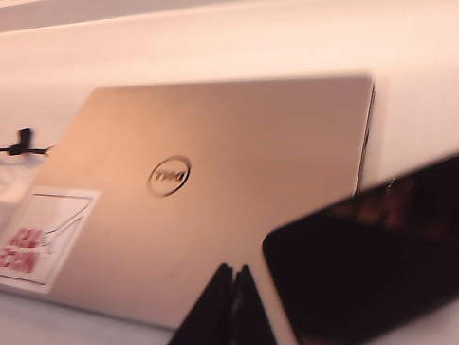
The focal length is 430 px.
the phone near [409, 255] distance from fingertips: 7.6 inches
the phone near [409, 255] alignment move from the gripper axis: right 3.4 inches and down 5.0 inches
